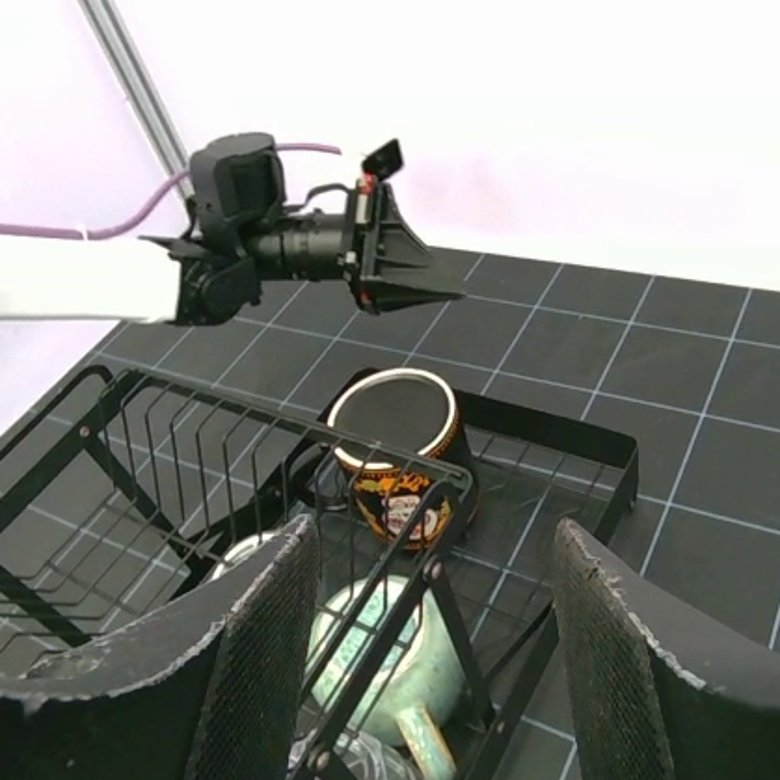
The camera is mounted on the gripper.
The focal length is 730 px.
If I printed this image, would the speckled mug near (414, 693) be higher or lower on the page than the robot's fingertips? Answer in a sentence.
In the image, the speckled mug near (414, 693) appears lower than the robot's fingertips.

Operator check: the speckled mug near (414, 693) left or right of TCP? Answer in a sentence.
Measured against the claw, the speckled mug near (414, 693) lies left.

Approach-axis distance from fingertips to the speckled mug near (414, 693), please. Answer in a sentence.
In the pointing direction, the distance still to close between the jaws and the speckled mug near (414, 693) is 8.9 cm.

